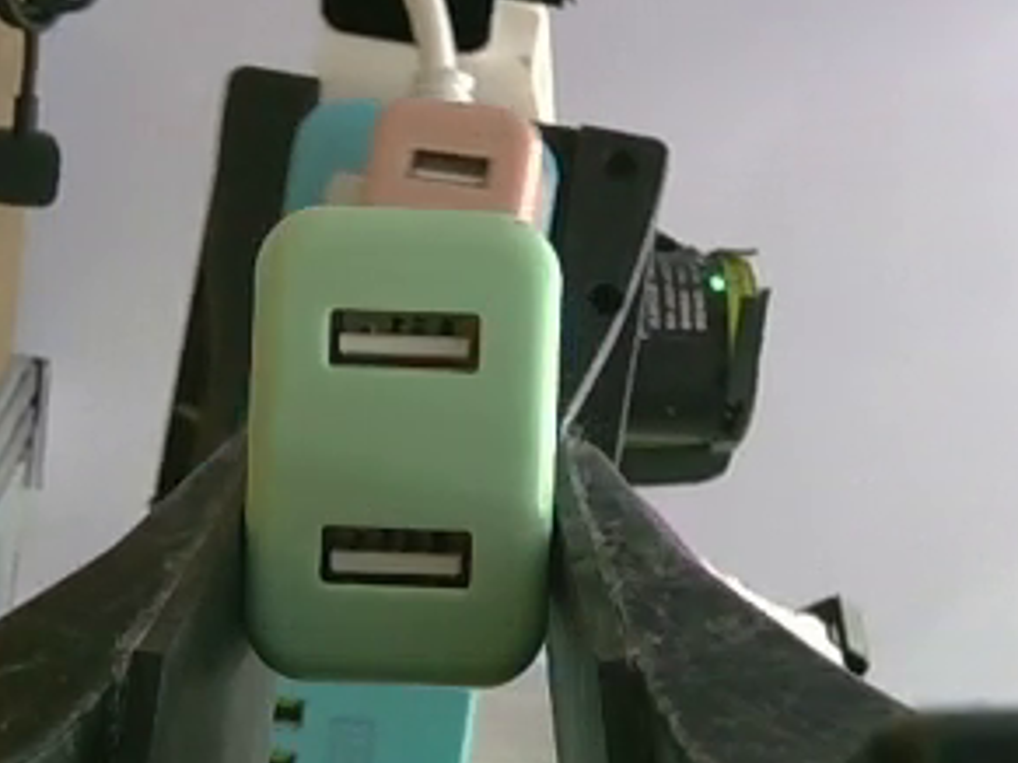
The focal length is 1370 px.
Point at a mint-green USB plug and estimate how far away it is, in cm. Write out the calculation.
Location: (407, 327)
Opposite edges: (392, 682), (410, 210)
Size in the image = sqrt((410 - 392)^2 + (682 - 210)^2) = 472 px
Physical size: about 3.9 cm
Distance from the camera = focal length * physical size / size in the image = 1370 * 3.9 / 472 = 11.3 cm
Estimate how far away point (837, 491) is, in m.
0.938
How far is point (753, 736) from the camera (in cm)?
7.1
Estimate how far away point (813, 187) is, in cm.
85.3
